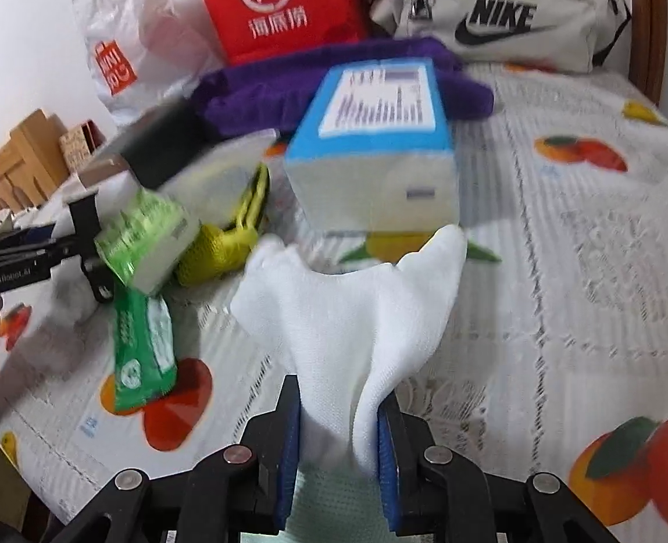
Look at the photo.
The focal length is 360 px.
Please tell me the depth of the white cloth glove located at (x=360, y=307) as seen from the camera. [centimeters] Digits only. 11.1
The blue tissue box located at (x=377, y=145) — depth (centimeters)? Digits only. 17.0
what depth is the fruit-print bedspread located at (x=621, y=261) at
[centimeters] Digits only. 15.4
